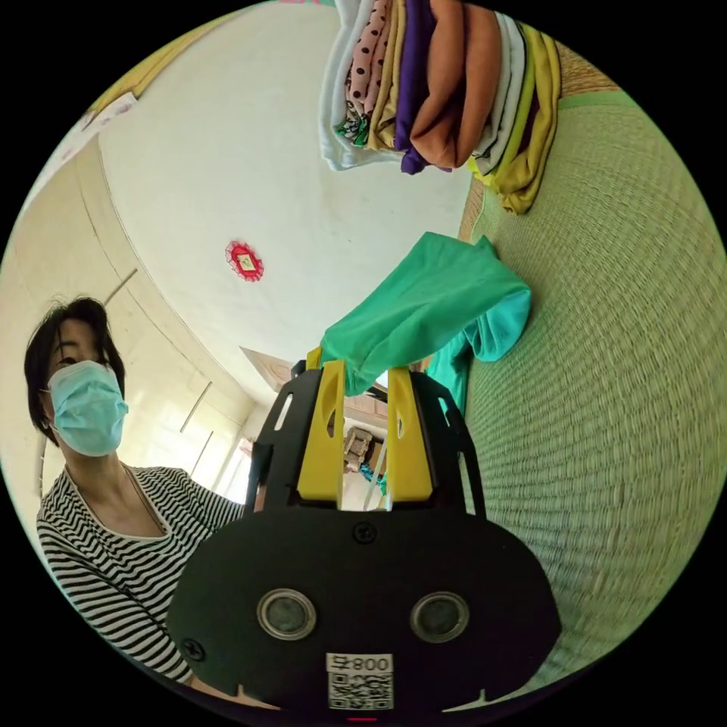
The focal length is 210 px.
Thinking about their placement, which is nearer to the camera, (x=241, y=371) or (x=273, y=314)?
(x=273, y=314)

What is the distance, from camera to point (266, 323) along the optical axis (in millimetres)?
1553

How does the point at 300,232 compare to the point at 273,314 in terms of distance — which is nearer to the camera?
the point at 300,232

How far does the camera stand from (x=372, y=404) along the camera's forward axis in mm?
2364

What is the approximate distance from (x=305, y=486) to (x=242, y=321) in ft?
6.440

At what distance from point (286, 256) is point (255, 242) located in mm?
208

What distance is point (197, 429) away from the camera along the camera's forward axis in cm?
279.2

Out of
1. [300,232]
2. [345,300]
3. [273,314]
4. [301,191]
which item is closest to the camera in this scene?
[301,191]

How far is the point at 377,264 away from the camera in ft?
2.795

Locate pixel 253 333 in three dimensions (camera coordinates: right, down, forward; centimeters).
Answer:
(-102.9, -33.0, 175.5)

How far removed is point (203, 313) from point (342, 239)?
6.140ft

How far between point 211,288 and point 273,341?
0.705 m

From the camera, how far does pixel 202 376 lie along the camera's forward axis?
9.073 ft

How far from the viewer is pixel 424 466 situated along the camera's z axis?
0.067m

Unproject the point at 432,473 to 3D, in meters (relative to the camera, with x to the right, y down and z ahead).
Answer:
(0.022, 0.035, 0.064)

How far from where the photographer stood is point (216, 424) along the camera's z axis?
322.3 centimetres

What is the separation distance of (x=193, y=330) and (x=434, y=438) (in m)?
3.284

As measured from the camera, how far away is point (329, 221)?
741mm

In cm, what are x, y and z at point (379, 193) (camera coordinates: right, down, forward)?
(4.4, -61.7, 59.2)

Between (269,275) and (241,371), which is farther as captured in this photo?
(241,371)

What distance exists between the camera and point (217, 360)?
114.57 inches

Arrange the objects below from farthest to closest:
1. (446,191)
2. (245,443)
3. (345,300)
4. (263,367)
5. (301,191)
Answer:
(245,443)
(263,367)
(345,300)
(301,191)
(446,191)

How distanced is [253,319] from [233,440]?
10.986 feet
